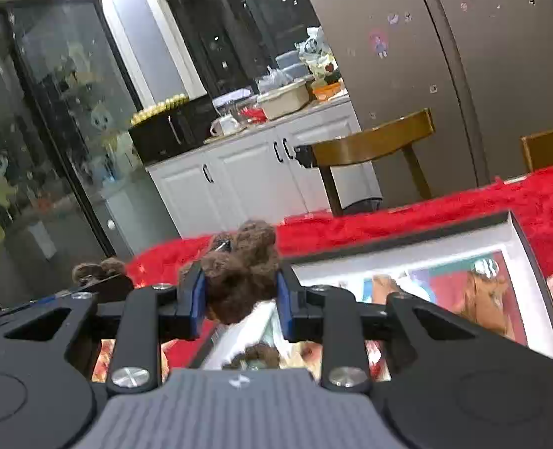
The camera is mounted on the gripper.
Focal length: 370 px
Relative to the camera, the box near (532, 263) sits at a depth of 0.28 metres.
The actual distance between pixel (432, 182) and pixel (102, 154) is close to 1.86 metres.
A straight line from the box near (532, 263) to pixel (145, 206) would be 2.37 metres long.
Between pixel (114, 46) and pixel (128, 244), the distance is 1.41 metres.
The distance from the camera to pixel (114, 46) is 2.24 metres.
Pixel (49, 56) has a depth from the camera of 1.75 metres.
Looking through the camera, pixel (145, 206) is about 2.37 metres away.
